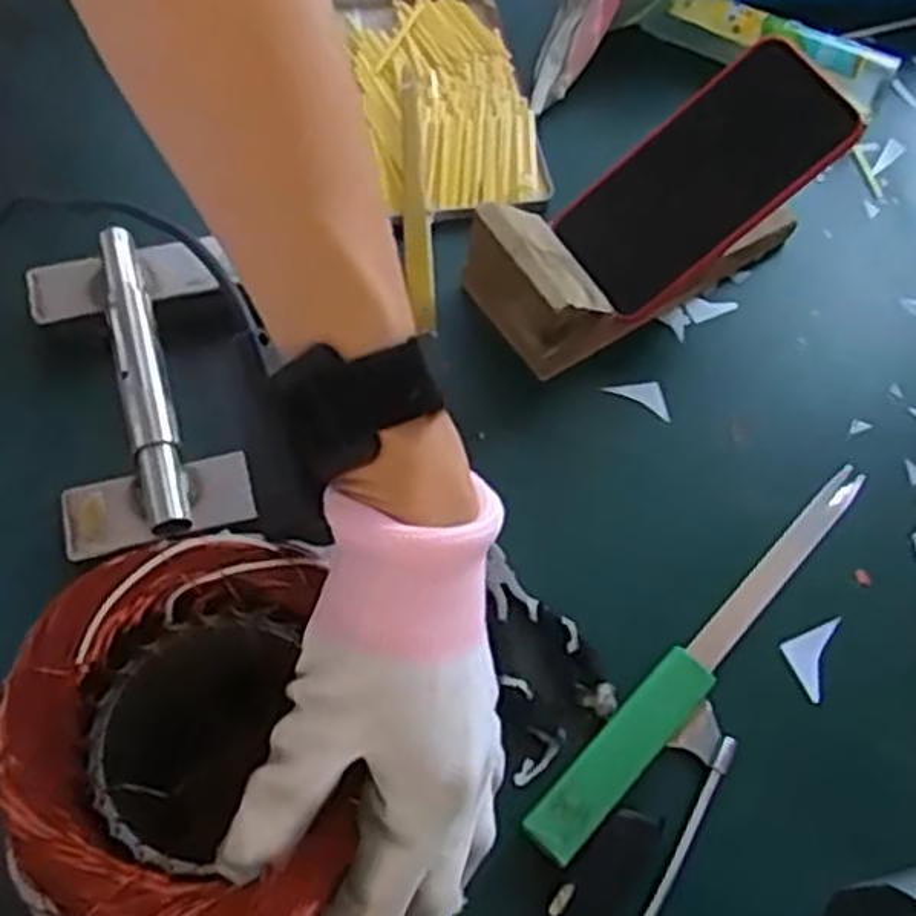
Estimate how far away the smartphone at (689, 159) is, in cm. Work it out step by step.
Edge pixels: (588, 276), (823, 76)
Real size across the line of sight ~ 17.4 cm
Apparent size = sqrt((823 - 588)**2 + (276 - 76)**2) = 309 px
Focal length ~ 960 px
Depth = focal length * real size / apparent size = 960 * 17.4 / 309 = 54.1 cm
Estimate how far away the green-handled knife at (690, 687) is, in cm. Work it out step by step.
Edge pixels: (852, 473), (540, 850)
Real size across the line of sight ~ 24.4 cm
Apparent size = sqrt((852 - 540)**2 + (850 - 473)**2) = 489 px
Depth = focal length * real size / apparent size = 960 * 24.4 / 489 = 47.9 cm
